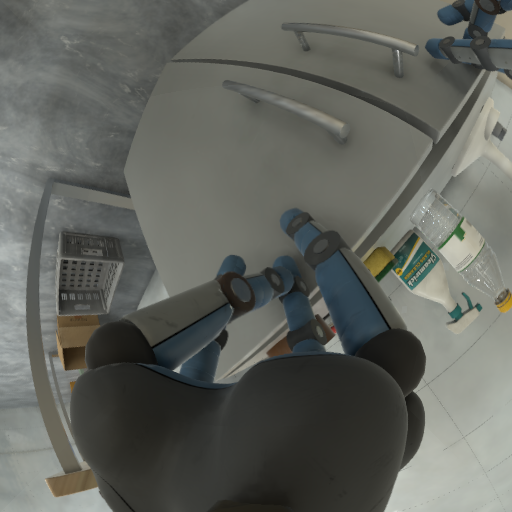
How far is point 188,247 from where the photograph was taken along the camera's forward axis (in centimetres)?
32.2

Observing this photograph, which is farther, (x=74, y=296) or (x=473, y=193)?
(x=74, y=296)

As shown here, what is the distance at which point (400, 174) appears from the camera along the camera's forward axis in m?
0.130

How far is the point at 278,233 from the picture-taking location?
0.688 feet

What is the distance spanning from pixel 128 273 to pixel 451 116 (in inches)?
52.94

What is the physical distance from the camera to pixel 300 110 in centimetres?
13.5

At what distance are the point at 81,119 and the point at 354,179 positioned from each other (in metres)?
0.810

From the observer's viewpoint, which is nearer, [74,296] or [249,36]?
[249,36]

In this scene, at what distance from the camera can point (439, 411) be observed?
0.364 m

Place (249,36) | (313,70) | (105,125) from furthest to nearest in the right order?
(105,125) → (249,36) → (313,70)

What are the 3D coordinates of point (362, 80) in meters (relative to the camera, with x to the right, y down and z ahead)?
(0.102, -0.168, 0.143)

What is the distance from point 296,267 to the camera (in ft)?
0.599

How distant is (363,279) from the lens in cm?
7.1

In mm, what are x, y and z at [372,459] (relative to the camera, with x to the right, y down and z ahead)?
(17, 30, 19)

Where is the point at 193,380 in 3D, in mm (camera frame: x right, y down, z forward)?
(-18, 36, 54)

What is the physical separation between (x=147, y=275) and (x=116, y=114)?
92.4 cm

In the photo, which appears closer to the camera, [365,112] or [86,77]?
[365,112]

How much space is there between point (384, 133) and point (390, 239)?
0.627ft

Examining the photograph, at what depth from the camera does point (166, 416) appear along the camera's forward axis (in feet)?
0.118

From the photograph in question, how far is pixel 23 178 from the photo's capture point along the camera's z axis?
413 mm

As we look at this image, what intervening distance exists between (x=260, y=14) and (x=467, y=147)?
1.662ft

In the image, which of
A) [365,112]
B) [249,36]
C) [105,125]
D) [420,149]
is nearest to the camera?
[420,149]

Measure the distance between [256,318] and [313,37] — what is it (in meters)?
0.379
